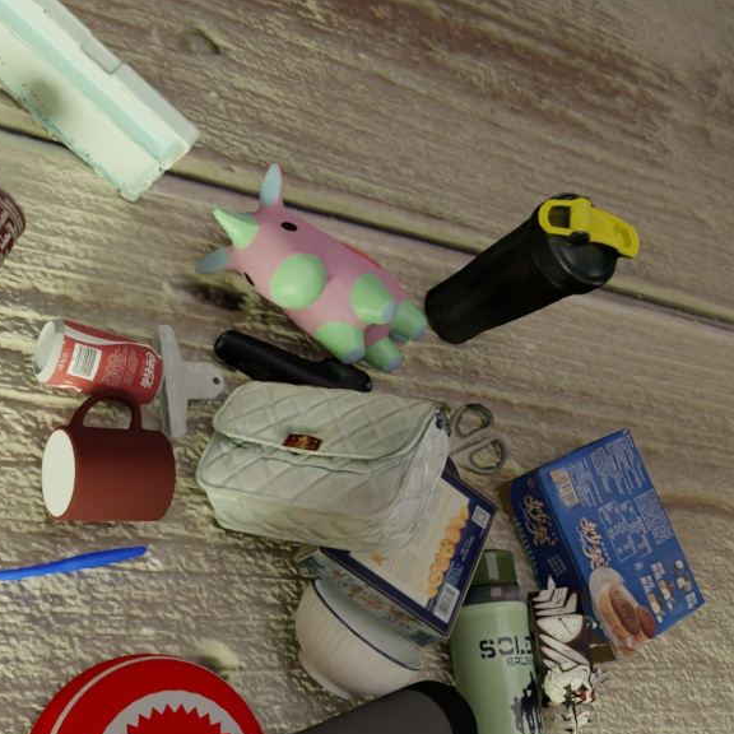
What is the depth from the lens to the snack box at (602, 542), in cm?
121.0
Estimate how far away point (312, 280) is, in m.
1.017
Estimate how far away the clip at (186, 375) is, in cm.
100.3
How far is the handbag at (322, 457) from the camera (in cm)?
96.5
